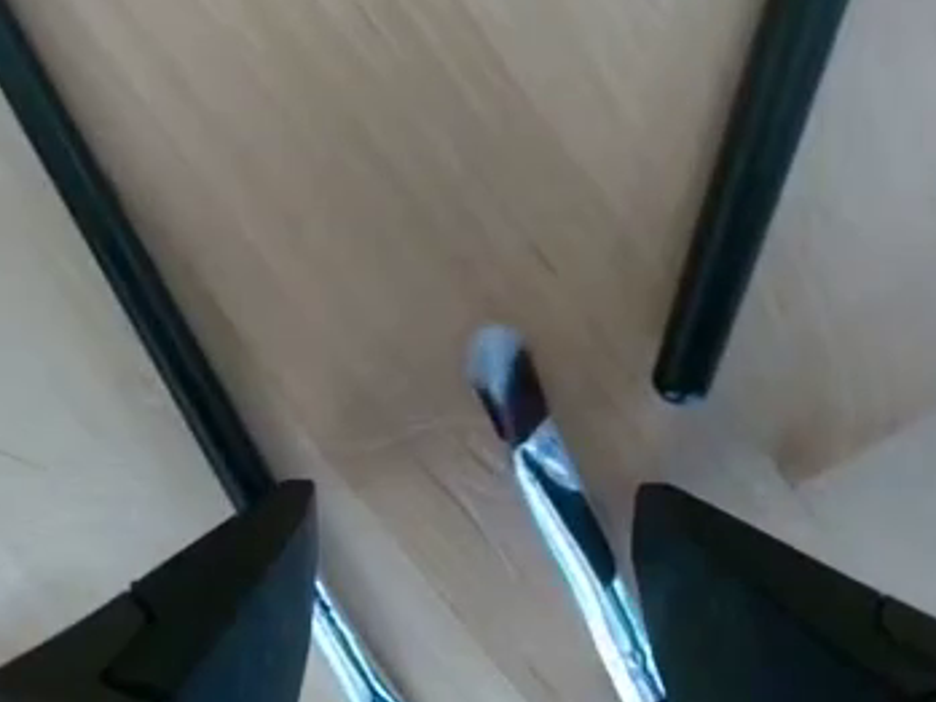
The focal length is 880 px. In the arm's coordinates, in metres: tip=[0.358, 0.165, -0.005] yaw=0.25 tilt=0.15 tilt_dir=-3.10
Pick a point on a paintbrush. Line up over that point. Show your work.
Paintbrush: at (500, 363)
Spot straight below the gripper: (489, 501)
Offset right in the image ≈ 0.001 m
Offset up in the image ≈ 0.019 m
Image right, in the arm's axes = (cos(yaw), sin(yaw)) = (cos(0.25), sin(0.25)) = (0.969, 0.247)
Image up, in the arm's axes = (-sin(yaw), cos(yaw)) = (-0.247, 0.969)
Move = offset right · image right + offset up · image up = 0.001 · (0.969, 0.247) + 0.019 · (-0.247, 0.969) = (-0.004, 0.019) m
New position = tip + move = (0.358, 0.165) + (-0.004, 0.019) = (0.354, 0.184) m
Length of the move = √((-0.004)² + 0.019²) = 0.019 m
Lined up to begin with (within 0.02 m)? 0.019 < 0.02, so yes
